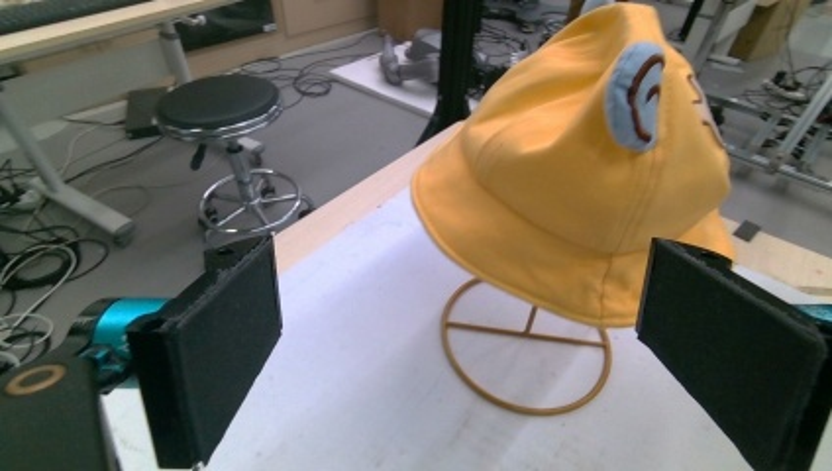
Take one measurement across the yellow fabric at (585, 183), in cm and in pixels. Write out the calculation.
Actual size ≈ 14.7 cm
Edge pixels: (466, 266), (704, 103)
Apparent size = √((704 − 466)² + (266 − 103)²) = 288 px
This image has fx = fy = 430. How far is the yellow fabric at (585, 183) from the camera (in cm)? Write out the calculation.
Depth = focal length × actual size / apparent size = 430 × 14.7 / 288 = 21.9 cm
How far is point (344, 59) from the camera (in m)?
2.61
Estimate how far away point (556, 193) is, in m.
0.21
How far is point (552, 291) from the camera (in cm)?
23.4
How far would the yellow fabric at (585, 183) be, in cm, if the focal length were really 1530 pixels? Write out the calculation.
Depth = focal length × actual size / apparent size = 1530 × 14.7 / 288 = 78.1 cm
